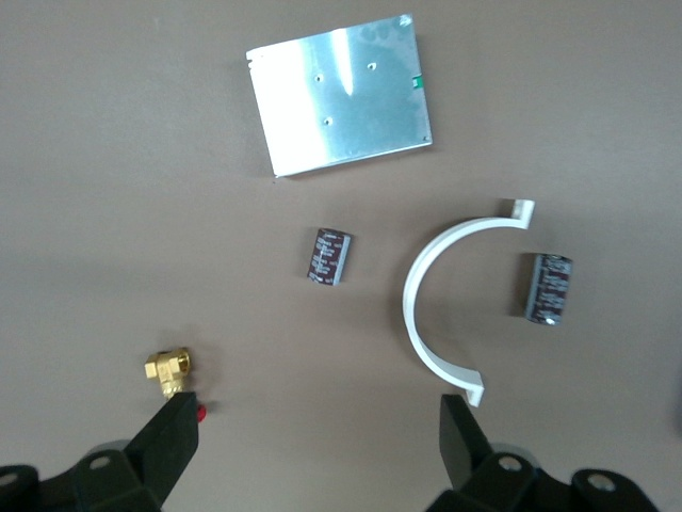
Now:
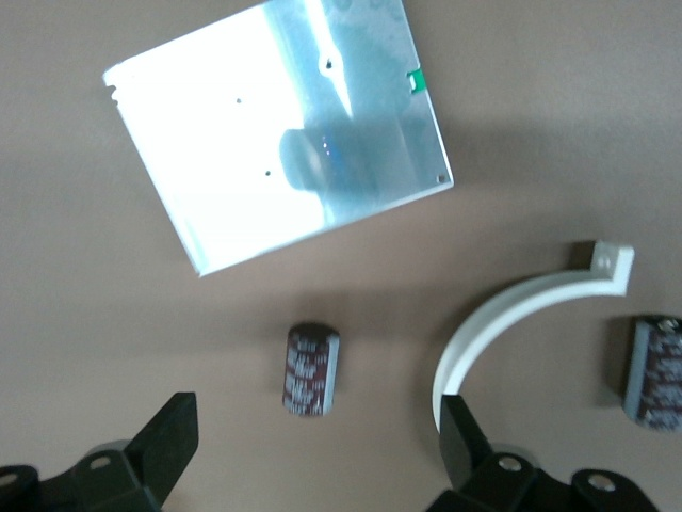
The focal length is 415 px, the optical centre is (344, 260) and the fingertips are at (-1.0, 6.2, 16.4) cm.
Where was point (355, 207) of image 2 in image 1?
[374, 148]
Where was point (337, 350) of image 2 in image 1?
[348, 243]
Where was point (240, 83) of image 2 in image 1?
[320, 70]
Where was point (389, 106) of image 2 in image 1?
[400, 94]
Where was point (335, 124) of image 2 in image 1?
[369, 99]
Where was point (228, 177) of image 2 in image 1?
[303, 122]
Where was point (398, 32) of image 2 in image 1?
[410, 55]
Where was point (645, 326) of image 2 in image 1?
[540, 256]
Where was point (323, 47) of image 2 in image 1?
[369, 57]
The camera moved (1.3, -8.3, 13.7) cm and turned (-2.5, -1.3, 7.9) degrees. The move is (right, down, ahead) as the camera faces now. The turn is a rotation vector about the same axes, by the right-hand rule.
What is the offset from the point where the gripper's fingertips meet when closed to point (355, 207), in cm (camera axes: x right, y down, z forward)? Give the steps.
Same point in image 1: (374, 148)
Lens distortion: small
Corrected for the turn = (374, 148) rotated by (2.5, 1.3, -7.9) degrees = (367, 124)
Shift in y = 124 - 207 = -83 px
Pixels from centre = 124 - 260 = -136 px
Depth = (focal length · move down - pixels from centre · move ahead) / shift = (415 · (-8.3) - (-136) · 13.7) / (-83) = (-3444.5 - (-1863.2)) / (-83) = -1581.3 / (-83) = 19.1 cm
Right of the camera = (x - centre x) · depth / focal length = (355 - 344) · 19.1 / 415 = 0.5 cm
Down from the camera = (y - centre y) · depth / focal length = (207 - 260) · 19.1 / 415 = -2.4 cm
Offset = (right, down, depth) - fingertips = (0.5, -2.4, 19.1) - (-1.0, 6.2, 16.4) = (1.5, -8.6, 2.7) cm
If I closed now, would that point be between the fingertips? no
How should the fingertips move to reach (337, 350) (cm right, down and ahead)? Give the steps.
Same point in image 1: (348, 243)
Lens distortion: small
Corrected for the turn = (348, 243) rotated by (2.5, 1.3, -7.9) degrees = (354, 224)
Shift in y = 224 - 350 = -126 px
Pixels from centre = 224 - 260 = -36 px
Depth = (focal length · move down - pixels from centre · move ahead) / shift = (415 · (-8.3) - (-36) · 13.7) / (-126) = (-3444.5 - (-493.2)) / (-126) = -2951.3 / (-126) = 23.4 cm
Right of the camera = (x - centre x) · depth / focal length = (337 - 344) · 23.4 / 415 = -0.4 cm
Down from the camera = (y - centre y) · depth / focal length = (350 - 260) · 23.4 / 415 = 5.1 cm
Offset = (right, down, depth) - fingertips = (-0.4, 5.1, 23.4) - (-1.0, 6.2, 16.4) = (0.6, -1.1, 7.0) cm
If I closed now, would that point be between the fingertips? no
